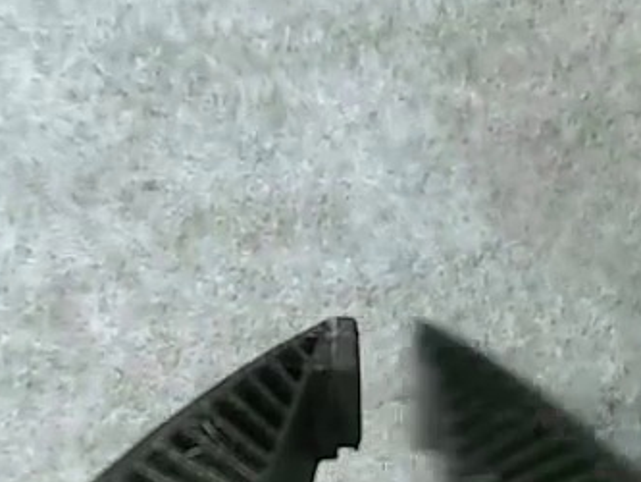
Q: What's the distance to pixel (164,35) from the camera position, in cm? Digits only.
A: 16.4
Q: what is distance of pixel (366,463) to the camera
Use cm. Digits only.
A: 18.1
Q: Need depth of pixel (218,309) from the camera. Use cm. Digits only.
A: 17.5
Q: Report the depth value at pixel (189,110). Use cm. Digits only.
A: 16.7
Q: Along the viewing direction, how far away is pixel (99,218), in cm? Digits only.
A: 17.2
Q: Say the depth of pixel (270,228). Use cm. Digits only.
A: 17.1
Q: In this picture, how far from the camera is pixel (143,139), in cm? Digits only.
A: 16.8
